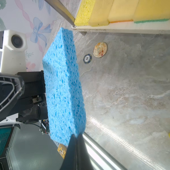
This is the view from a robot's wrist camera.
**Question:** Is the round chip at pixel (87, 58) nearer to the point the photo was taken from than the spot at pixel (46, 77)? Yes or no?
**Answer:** No.

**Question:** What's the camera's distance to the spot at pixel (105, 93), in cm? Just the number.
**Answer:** 33.8

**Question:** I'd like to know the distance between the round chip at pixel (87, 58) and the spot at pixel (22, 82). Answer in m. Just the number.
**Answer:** 0.327

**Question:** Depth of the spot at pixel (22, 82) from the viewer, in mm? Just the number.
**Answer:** 103

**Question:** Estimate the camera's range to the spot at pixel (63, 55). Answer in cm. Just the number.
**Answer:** 10.3

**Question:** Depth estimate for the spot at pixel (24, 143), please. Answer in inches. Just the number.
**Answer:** 22.7

